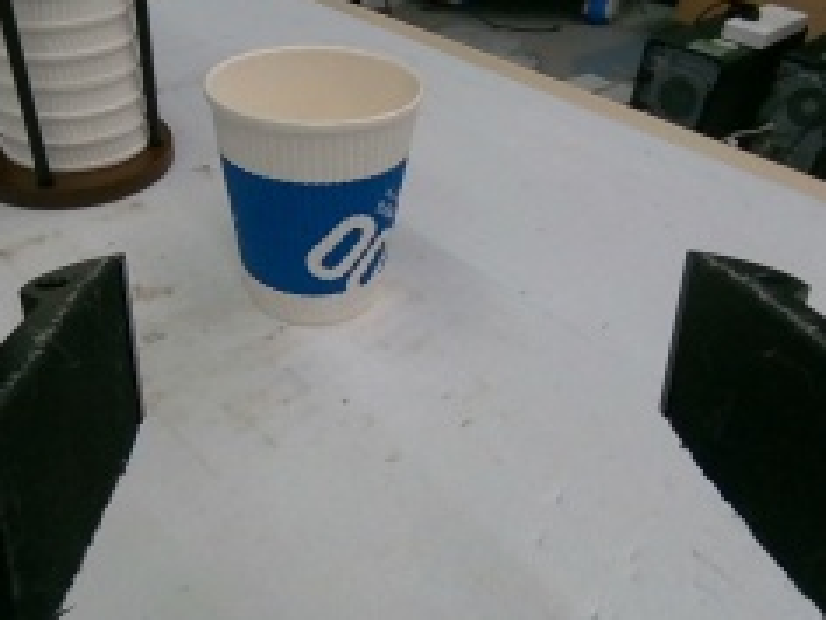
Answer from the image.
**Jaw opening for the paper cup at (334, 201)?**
6.4 centimeters

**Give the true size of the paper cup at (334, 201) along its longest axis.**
11.1 centimeters

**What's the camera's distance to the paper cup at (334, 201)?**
27.3 centimeters

